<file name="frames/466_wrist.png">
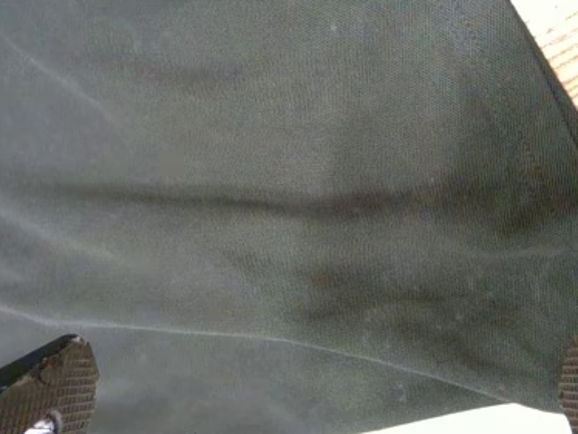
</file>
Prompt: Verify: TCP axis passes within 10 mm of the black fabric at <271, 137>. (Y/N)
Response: N

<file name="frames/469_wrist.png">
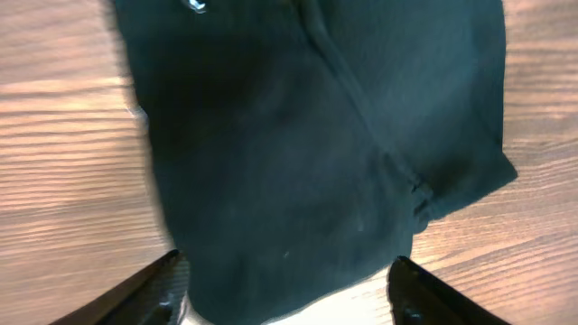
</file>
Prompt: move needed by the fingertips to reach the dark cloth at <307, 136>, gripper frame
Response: 12 mm right, 6 mm up, 105 mm forward

